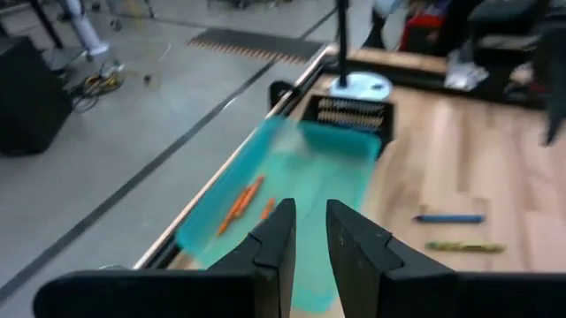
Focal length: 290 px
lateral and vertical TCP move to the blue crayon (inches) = 8.7 to the right; 5.8 down
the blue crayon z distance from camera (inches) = 15.1
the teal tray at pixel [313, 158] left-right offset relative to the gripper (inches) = 1.4 to the right
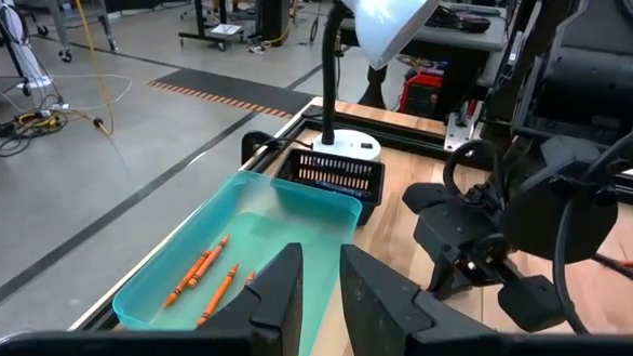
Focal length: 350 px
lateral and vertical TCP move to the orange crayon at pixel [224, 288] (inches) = 3.4 to the left; 7.1 down
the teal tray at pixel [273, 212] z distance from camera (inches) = 20.2
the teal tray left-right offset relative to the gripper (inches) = 1.4 to the left
